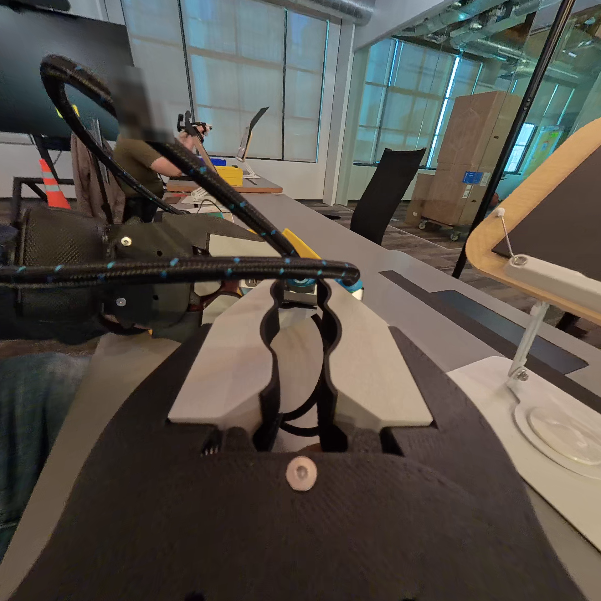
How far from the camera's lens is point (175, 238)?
175 millimetres

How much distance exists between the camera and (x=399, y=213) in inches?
190.95

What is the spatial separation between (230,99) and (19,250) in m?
5.393

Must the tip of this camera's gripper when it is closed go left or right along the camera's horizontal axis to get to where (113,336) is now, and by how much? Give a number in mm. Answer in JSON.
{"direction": "left", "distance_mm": 279}

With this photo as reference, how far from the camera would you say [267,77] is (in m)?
4.216

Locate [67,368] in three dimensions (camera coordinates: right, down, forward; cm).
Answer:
(-31.7, 9.3, 34.3)

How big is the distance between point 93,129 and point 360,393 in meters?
2.014

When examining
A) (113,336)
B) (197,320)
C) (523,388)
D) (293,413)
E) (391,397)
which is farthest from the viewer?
(113,336)

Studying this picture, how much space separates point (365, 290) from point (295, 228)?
527 mm

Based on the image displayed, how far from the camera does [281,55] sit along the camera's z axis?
13.581 ft

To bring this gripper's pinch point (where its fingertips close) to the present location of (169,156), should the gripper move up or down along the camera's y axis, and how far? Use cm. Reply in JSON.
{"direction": "up", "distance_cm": 3.2}

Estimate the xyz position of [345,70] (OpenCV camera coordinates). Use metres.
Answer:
(0.760, -3.861, 4.235)

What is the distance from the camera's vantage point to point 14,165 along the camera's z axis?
3.428 meters

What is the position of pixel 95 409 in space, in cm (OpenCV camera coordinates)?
(-22.3, 11.9, 27.3)

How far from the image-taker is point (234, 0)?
365.1 centimetres

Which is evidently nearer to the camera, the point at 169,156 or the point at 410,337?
the point at 169,156

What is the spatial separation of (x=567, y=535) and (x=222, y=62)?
559.0 centimetres

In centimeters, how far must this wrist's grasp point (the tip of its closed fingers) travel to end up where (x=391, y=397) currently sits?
9.6

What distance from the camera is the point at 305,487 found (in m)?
0.051

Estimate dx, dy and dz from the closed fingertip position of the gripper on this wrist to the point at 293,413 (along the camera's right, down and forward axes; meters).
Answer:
(-0.008, 0.137, 0.119)

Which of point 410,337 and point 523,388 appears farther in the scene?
point 410,337

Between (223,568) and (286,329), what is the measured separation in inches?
14.99

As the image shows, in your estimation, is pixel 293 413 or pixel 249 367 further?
pixel 293 413

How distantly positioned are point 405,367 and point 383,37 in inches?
208.56

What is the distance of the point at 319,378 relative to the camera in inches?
13.17

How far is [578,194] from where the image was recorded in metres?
0.251

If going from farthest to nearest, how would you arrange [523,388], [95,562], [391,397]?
[523,388]
[391,397]
[95,562]
